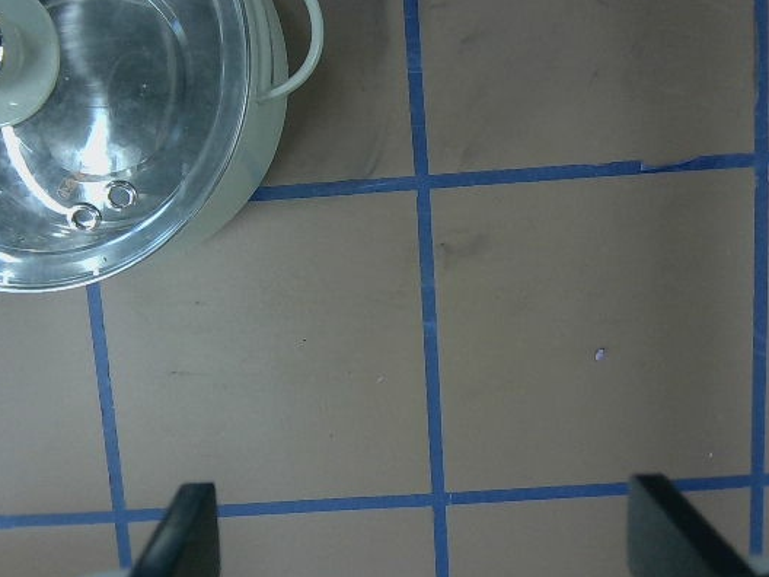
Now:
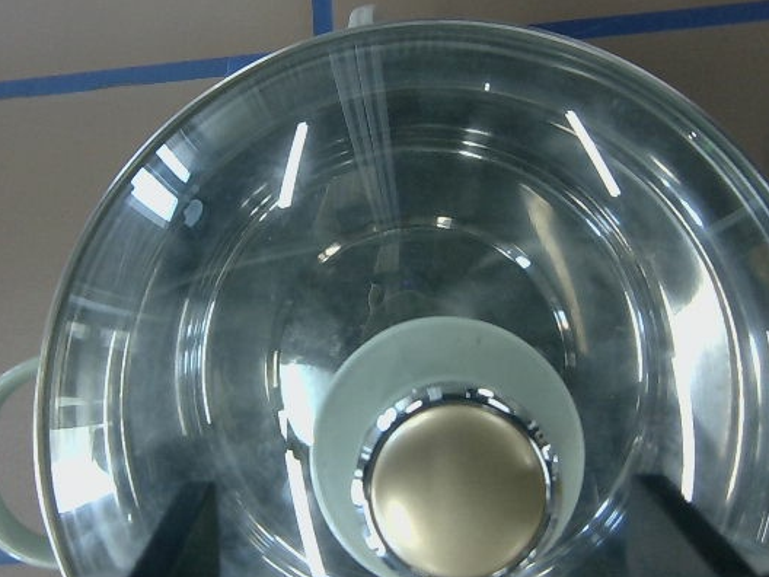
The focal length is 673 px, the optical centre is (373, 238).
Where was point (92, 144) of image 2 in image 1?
out of view
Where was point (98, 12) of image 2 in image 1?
out of view
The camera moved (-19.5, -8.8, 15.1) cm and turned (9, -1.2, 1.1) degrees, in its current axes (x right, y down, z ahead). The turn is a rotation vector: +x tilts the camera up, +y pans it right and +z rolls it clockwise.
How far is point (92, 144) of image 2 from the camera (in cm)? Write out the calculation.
Same point in image 1: out of view, so can't triangulate
Estimated depth ≈ 34.3 cm
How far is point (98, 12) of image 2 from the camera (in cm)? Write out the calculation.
Same point in image 1: out of view, so can't triangulate
Estimated depth ≈ 34.4 cm
